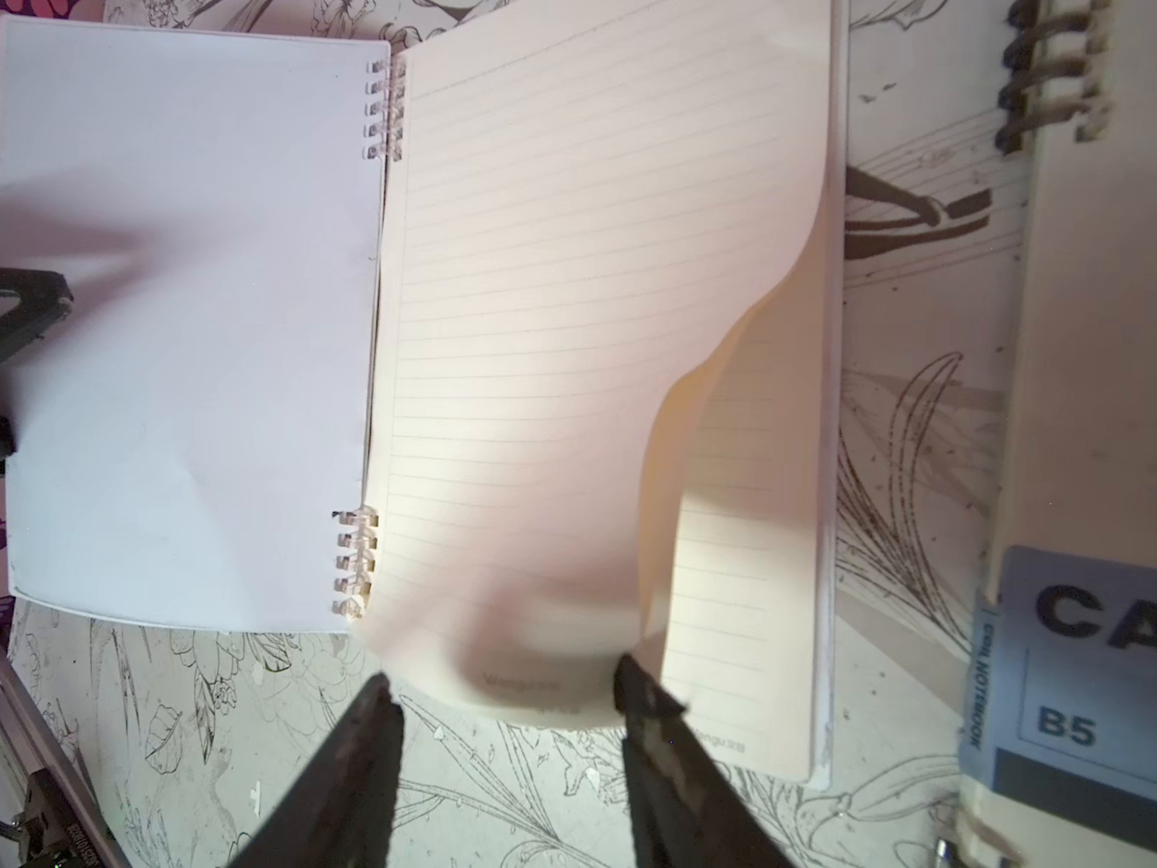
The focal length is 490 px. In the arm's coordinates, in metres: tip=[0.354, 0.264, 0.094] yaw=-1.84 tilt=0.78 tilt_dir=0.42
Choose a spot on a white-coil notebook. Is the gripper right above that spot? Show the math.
White-coil notebook: at (463, 248)
Going straight down, the gripper lands at: (640, 611)
Gap right in the picture ≈ -0.066 m
Gap up in the picture ≈ 0.131 m
Picture right, in the arm's axes = (cos(yaw), sin(yaw)) = (cos(-1.84), sin(-1.84)) = (-0.266, -0.964)
Picture up, in the arm's axes = (-sin(yaw), cos(yaw)) = (0.964, -0.266)
Move = gap right · picture right + gap up · picture up = -0.066 · (-0.266, -0.964) + 0.131 · (0.964, -0.266) = (0.144, 0.029) m
Goal = tip + move = (0.354, 0.264) + (0.144, 0.029) = (0.498, 0.293) m
Distance to move = √(0.144² + 0.029²) = 0.147 m
Lined up (within 0.02 m)? 0.147 ≥ 0.02, so no
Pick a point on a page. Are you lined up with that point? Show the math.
Page: at (602, 197)
Going straight down, the gripper lands at: (640, 611)
Gap right in the picture ≈ -0.006 m
Gap up in the picture ≈ 0.135 m
Picture right, in the arm's axes = (cos(yaw), sin(yaw)) = (cos(-1.84), sin(-1.84)) = (-0.266, -0.964)
Picture up, in the arm's axes = (-sin(yaw), cos(yaw)) = (0.964, -0.266)
Move = gap right · picture right + gap up · picture up = -0.006 · (-0.266, -0.964) + 0.135 · (0.964, -0.266) = (0.132, -0.030) m
Goal = tip + move = (0.354, 0.264) + (0.132, -0.030) = (0.486, 0.234) m
Distance to move = √(0.132² + (-0.030)²) = 0.135 m
Lined up (within 0.02 m)? 0.135 ≥ 0.02, so no
